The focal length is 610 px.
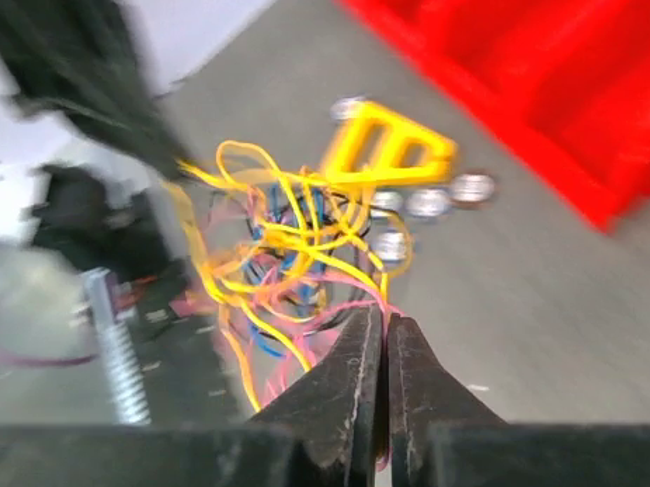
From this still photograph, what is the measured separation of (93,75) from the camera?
315 millimetres

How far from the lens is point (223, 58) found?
0.812 metres

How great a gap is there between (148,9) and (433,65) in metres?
0.459

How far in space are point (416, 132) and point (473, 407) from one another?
0.500 meters

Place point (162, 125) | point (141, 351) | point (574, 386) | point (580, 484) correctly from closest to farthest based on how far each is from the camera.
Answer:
point (580, 484) → point (162, 125) → point (574, 386) → point (141, 351)

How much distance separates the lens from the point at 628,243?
428 mm

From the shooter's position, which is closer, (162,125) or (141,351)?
(162,125)

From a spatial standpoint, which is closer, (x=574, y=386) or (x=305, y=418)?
(x=305, y=418)

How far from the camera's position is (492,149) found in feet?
1.731

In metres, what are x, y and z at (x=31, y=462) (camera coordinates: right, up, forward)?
(-0.016, -0.012, 0.035)

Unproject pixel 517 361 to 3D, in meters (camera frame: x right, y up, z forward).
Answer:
(0.144, -0.088, 0.439)

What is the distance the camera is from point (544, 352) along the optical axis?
1.411 ft

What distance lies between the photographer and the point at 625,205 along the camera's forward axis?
40.1cm

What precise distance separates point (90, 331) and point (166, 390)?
0.157 m

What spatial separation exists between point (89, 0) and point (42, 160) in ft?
2.287

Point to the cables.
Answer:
[291,242]

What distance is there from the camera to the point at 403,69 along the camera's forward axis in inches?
24.70

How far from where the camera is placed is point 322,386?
0.314ft
